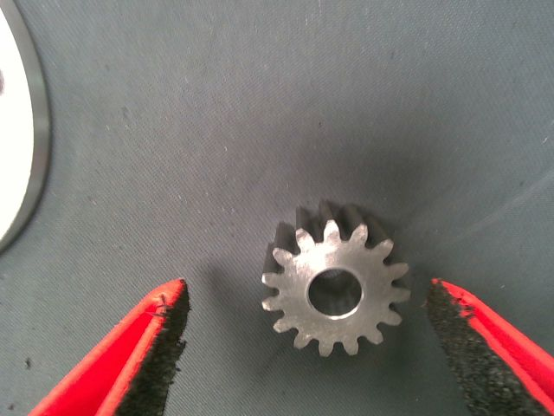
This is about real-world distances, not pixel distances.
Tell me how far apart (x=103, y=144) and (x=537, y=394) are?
0.417 feet

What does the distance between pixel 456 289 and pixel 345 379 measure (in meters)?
0.065

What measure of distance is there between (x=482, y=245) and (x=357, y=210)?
0.149 feet

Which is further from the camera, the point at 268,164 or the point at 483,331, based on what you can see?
the point at 268,164

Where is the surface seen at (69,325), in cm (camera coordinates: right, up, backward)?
(-8.0, -4.3, -12.7)

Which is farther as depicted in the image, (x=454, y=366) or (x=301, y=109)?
(x=301, y=109)

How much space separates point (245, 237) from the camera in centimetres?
11.5

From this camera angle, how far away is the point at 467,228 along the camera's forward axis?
11.1cm

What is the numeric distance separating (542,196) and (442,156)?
36 millimetres

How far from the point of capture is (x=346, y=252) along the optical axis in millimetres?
89

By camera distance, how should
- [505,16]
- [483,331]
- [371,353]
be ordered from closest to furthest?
[483,331] → [505,16] → [371,353]

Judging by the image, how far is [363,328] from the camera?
95mm

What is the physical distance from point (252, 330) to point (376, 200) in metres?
0.065

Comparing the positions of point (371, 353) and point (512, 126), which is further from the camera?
point (371, 353)

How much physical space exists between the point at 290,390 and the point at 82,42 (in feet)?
0.464

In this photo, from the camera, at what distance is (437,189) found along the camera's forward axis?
0.355ft

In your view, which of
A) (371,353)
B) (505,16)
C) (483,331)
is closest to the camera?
(483,331)

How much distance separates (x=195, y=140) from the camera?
0.350 ft

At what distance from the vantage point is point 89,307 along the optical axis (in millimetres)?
124

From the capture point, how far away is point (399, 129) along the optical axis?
0.104 metres

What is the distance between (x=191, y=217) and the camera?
0.372 feet

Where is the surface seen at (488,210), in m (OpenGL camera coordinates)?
(0.069, 0.001, -0.109)

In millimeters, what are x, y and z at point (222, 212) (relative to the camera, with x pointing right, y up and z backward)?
(-19, 1, -113)
